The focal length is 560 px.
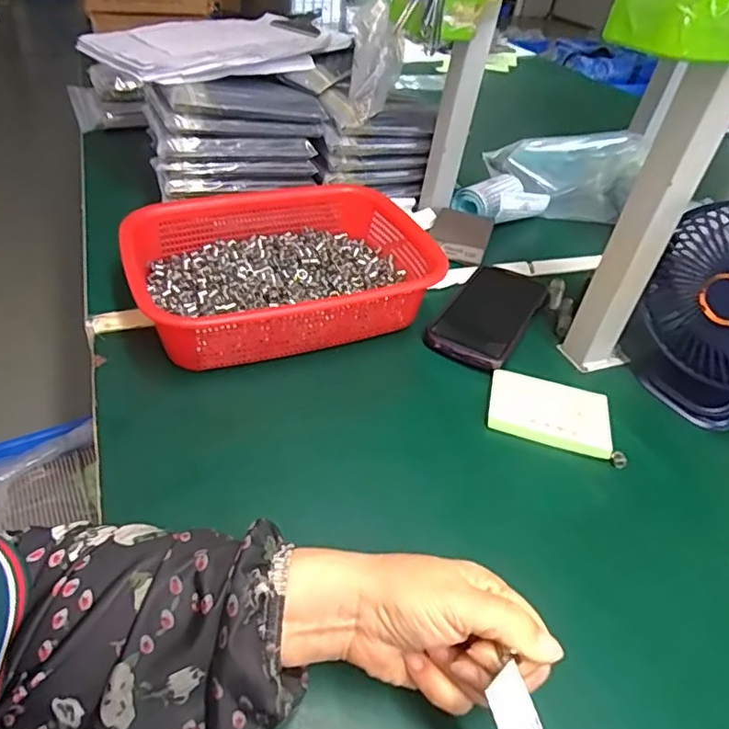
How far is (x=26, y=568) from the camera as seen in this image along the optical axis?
28.1cm

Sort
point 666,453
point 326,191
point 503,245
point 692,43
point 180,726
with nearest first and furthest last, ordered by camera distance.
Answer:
point 180,726 → point 692,43 → point 666,453 → point 326,191 → point 503,245

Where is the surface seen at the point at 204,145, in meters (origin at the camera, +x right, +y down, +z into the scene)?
(-0.186, -0.255, 0.619)

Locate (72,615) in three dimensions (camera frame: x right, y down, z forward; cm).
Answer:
(-14.4, 12.2, 27.6)

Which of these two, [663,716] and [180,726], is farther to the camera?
[663,716]

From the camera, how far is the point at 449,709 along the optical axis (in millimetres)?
296

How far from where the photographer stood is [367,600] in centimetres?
29.3

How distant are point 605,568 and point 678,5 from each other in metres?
0.356

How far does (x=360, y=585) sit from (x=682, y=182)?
1.224 feet

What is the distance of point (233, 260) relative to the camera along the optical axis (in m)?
0.567

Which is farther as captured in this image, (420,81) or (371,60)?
(420,81)

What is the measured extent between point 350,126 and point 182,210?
23.0 cm

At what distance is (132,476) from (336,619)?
0.611 ft

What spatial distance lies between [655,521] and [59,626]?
1.311 ft

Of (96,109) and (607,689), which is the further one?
(96,109)

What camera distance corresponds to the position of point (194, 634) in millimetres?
281

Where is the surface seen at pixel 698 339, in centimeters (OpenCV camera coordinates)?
(27.5, -2.4, 50.2)

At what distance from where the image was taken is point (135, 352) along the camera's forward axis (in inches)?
19.63

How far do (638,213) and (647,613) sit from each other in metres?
0.288

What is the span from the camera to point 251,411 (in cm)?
45.6

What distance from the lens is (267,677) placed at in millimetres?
276

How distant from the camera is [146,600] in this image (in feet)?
0.925

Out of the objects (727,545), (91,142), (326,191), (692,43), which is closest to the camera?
(692,43)
